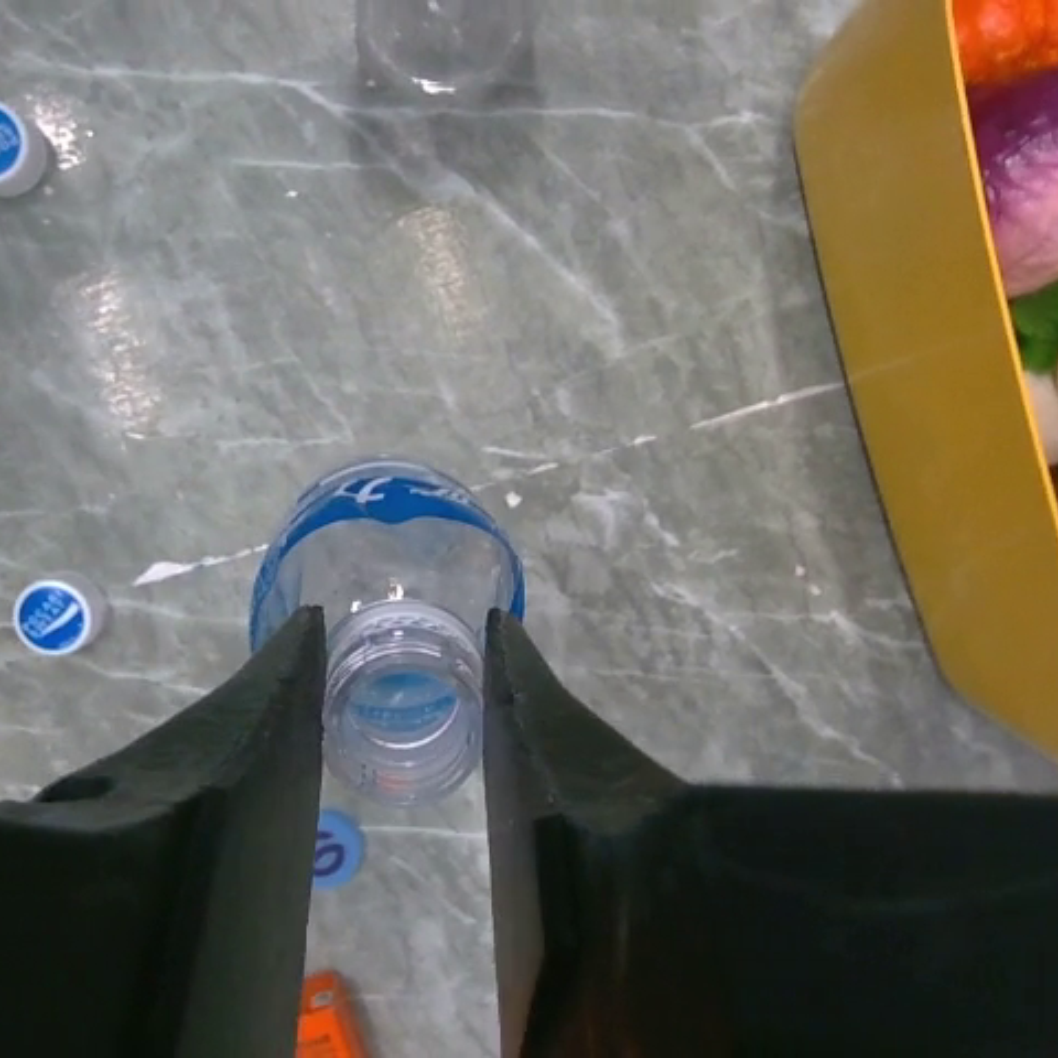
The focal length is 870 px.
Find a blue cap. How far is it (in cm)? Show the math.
Pixel: (340, 843)
Edges: (335, 886), (343, 814)
Apparent span = sqrt((343 - 335)^2 + (886 - 814)^2) = 72 px
Actual span: about 3.0 cm
Distance from the camera = focal length * actual span / apparent span = 870 * 3.0 / 72 = 36.2 cm
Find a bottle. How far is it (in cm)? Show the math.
Pixel: (433, 49)
Edges: (358, 50), (530, 50)
Apparent span = 530 - 358 = 172 px
Actual span: about 6.4 cm
Distance from the camera = focal length * actual span / apparent span = 870 * 6.4 / 172 = 32.4 cm
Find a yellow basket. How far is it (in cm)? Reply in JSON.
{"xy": [884, 142], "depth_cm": 25.6}
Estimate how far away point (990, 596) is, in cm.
28.2
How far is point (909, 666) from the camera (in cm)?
36.0
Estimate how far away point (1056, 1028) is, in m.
0.029
